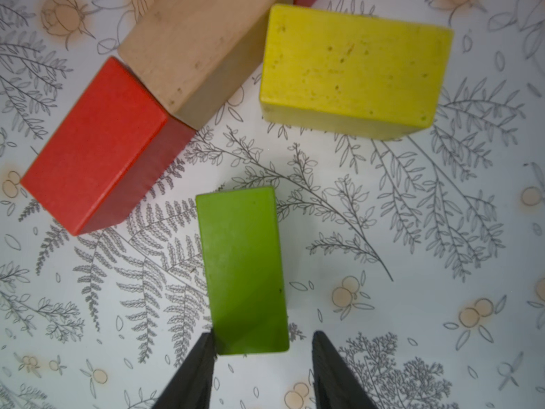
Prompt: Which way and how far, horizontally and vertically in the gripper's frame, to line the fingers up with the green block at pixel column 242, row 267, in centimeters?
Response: left: 0.7cm / up: 3.0cm

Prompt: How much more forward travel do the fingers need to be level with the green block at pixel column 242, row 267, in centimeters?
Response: 0.8cm

